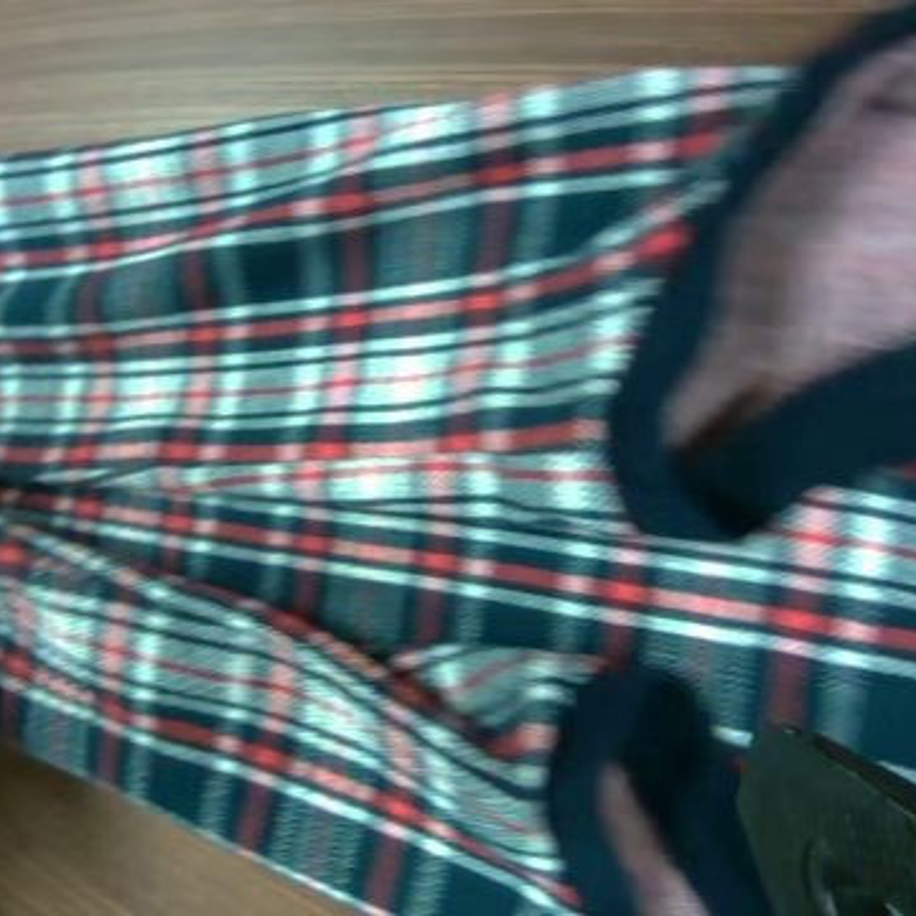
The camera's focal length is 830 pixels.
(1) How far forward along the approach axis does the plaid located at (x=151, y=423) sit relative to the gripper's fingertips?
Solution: 16.6 cm
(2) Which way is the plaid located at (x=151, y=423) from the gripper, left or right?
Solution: left
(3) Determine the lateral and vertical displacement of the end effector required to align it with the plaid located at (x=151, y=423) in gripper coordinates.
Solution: 6.8 cm to the left, 2.7 cm down
